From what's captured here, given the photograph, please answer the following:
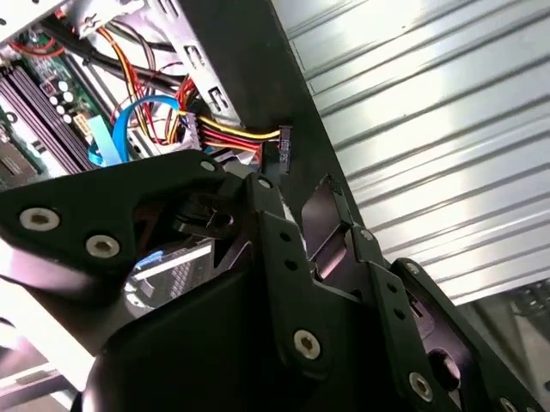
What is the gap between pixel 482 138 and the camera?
357 millimetres

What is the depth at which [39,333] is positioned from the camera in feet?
0.216

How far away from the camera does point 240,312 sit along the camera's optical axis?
0.073 m

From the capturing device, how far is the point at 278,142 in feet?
0.535

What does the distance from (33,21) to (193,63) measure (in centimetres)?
7.7

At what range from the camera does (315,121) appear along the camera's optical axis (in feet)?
0.554

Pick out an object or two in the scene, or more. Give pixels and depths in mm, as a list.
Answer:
- dark connector (281,148): 161 mm

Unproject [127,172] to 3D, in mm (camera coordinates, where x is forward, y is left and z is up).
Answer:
(90, 39, 9)

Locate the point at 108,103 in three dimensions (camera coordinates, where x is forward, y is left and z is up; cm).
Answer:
(32.6, 15.9, 9.8)

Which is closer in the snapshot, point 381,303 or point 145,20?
point 381,303

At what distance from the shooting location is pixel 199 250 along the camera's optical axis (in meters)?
0.234

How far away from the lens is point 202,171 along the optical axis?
108 millimetres

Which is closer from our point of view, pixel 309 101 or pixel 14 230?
pixel 14 230

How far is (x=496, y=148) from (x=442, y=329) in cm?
33.8

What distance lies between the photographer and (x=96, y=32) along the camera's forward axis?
0.268 metres

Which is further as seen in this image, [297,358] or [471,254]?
[471,254]

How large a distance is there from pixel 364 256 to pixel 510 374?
1.90 inches

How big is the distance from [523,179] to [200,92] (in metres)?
0.384
